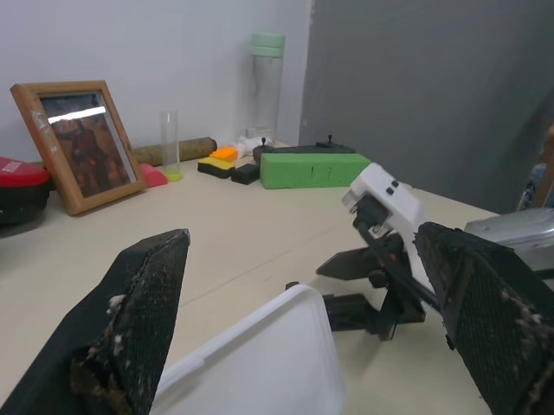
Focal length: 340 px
Query: depth of the spot at pixel (346, 201)
Answer in a sentence.
Result: By my estimate, the spot at pixel (346, 201) is 24.8cm from the camera.
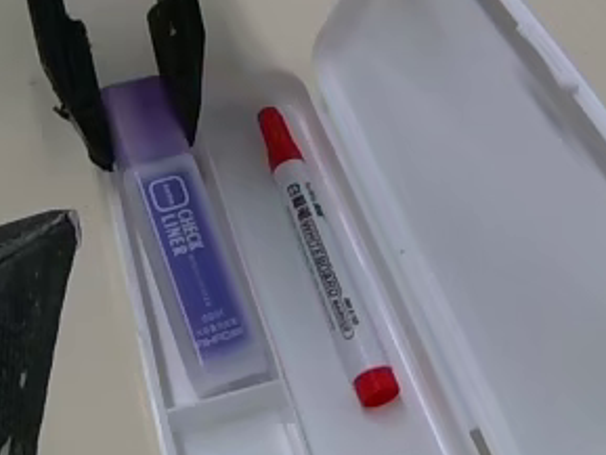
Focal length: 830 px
Query: depth of the spot at pixel (183, 288)
Answer in a sentence.
Result: By my estimate, the spot at pixel (183, 288) is 27.4cm from the camera.
